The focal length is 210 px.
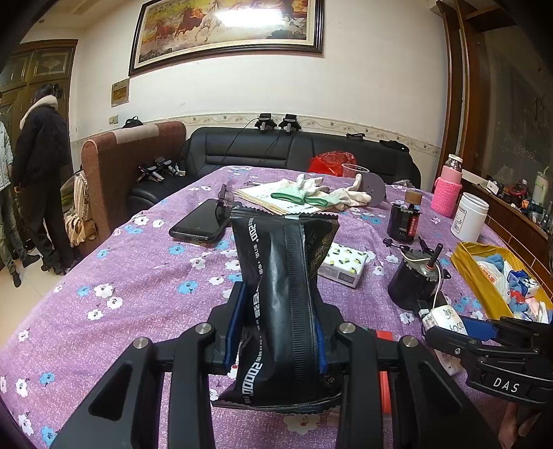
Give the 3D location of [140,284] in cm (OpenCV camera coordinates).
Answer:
(-15.8, 6.1, 20.9)

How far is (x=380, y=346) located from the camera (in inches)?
2.74

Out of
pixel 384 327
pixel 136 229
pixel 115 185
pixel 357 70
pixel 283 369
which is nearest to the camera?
pixel 283 369

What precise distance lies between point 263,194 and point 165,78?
75.92 inches

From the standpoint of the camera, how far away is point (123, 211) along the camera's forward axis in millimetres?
1100

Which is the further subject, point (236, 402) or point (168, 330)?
point (168, 330)

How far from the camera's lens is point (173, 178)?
1327 millimetres

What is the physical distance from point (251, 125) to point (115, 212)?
3.943 ft

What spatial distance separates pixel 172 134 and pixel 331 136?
1256 mm

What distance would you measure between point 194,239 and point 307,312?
250 millimetres

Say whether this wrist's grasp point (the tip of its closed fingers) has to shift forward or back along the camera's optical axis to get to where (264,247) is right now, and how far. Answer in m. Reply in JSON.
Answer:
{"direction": "back", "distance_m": 0.025}

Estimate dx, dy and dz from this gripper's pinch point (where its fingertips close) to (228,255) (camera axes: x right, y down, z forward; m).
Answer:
(-0.063, -0.004, 0.148)

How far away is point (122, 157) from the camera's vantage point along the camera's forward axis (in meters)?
0.989

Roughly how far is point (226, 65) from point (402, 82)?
1497 mm

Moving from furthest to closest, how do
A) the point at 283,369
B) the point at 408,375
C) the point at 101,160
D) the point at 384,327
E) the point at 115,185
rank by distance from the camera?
the point at 115,185 → the point at 101,160 → the point at 384,327 → the point at 283,369 → the point at 408,375

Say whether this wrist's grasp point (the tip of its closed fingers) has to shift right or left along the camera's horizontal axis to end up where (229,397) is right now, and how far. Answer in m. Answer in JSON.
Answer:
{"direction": "left", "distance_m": 0.020}

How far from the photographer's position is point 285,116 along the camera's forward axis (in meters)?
1.479

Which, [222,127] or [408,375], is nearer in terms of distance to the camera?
[408,375]

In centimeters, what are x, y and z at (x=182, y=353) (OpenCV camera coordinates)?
(-3.3, 4.3, 6.1)

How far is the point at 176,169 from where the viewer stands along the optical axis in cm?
142.4

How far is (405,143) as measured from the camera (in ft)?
4.832

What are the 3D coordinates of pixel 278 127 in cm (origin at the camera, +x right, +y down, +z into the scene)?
(2.1, -83.1, 154.8)

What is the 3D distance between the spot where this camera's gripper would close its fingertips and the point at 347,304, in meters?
0.130

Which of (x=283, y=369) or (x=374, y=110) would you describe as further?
(x=374, y=110)

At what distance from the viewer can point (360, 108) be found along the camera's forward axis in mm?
1415

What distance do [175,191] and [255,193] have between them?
0.970 m

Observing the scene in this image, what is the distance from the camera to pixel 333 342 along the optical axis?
0.073 meters
